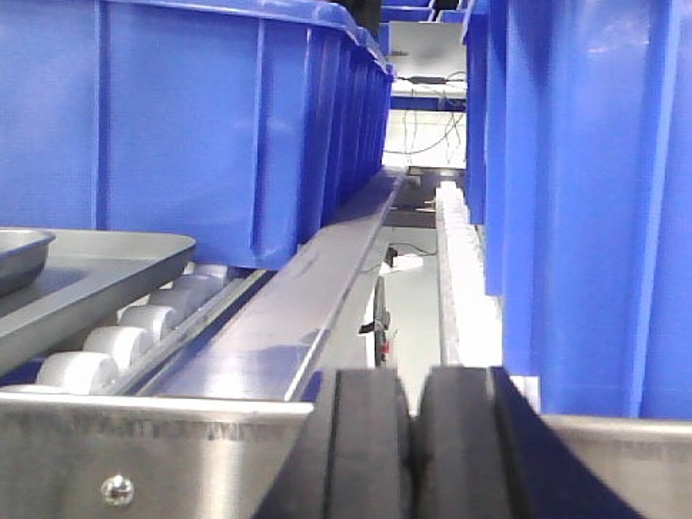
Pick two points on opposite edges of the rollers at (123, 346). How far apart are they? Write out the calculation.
Physical span: about 2.2 cm
Edges: (103, 327), (136, 359)
Apparent span = sqrt((136 - 103)^2 + (359 - 327)^2) = 46 px
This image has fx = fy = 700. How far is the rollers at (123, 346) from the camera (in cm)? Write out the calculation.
Depth = focal length * physical span / apparent span = 700 * 2.2 / 46 = 33.5 cm
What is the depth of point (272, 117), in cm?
44.2
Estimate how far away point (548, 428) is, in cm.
9.2
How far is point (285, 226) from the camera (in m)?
0.459
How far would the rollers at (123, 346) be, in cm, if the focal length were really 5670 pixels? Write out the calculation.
Depth = focal length * physical span / apparent span = 5670 * 2.2 / 46 = 271.2 cm
